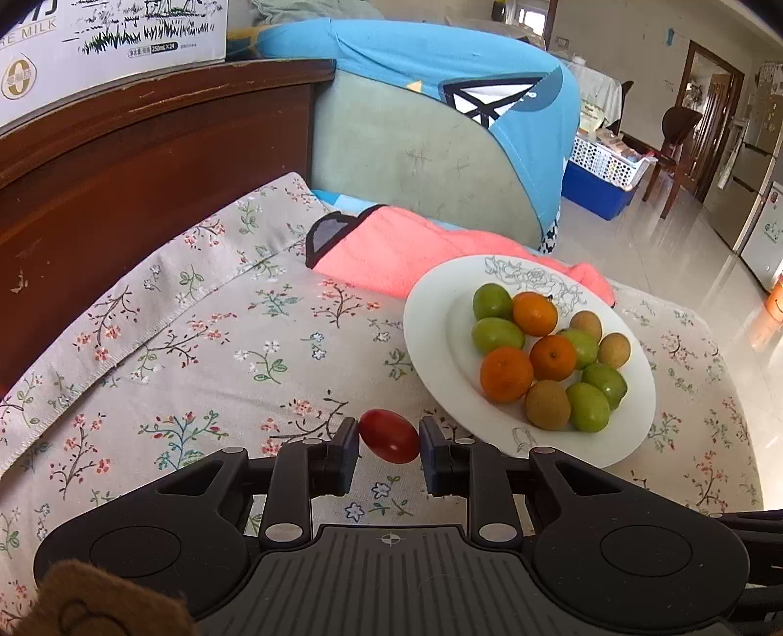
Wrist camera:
The pink towel located at (384, 248) is the target. Does the green fruit located at (591, 411) need to go farther from the camera or closer to it to reach it? Answer with one word.
farther
Which way must the floral cloth located at (170, 372) move to reach the pink towel located at (384, 248), left or right?
right
If the robot picked up the red cherry tomato located at (387, 433), would it need to carry it left or right to reach the green fruit located at (591, 411)?
right
From what you can see on screen, is the pink towel located at (384, 248) up or down from the floral cloth located at (170, 372)?
up
can you tell me if the pink towel located at (384, 248) is down or up from the green fruit located at (591, 411) in the picture?
up
